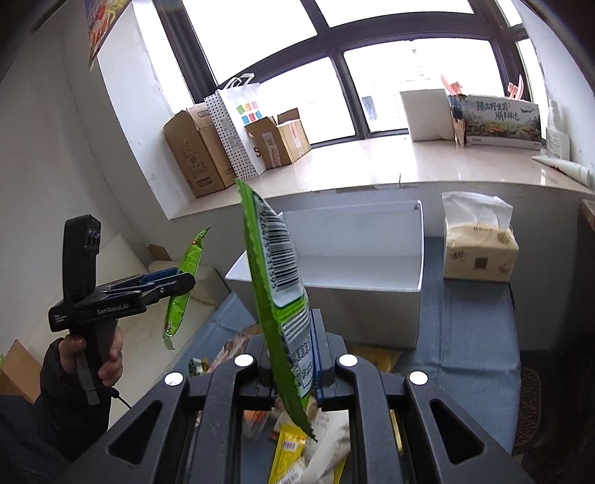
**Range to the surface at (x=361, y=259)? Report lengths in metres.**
0.455m

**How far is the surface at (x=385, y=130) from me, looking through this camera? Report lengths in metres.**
0.805m

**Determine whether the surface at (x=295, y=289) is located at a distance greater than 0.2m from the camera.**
no

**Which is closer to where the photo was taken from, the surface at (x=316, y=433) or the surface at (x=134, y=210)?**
the surface at (x=316, y=433)

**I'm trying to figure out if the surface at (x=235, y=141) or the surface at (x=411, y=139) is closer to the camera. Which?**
the surface at (x=411, y=139)

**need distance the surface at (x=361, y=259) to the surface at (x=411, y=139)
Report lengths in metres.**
0.509m

